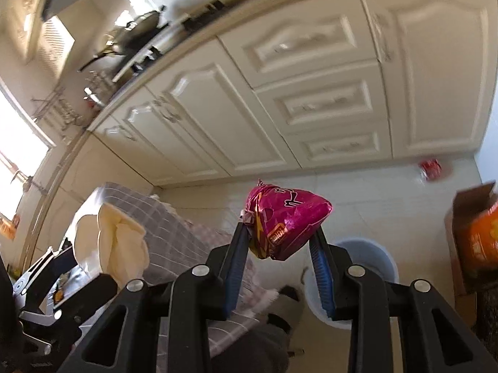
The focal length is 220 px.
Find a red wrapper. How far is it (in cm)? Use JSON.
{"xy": [280, 217], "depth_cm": 10.9}
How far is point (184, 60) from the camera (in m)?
0.621
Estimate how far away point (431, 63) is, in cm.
46.3
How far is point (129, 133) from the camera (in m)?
1.034
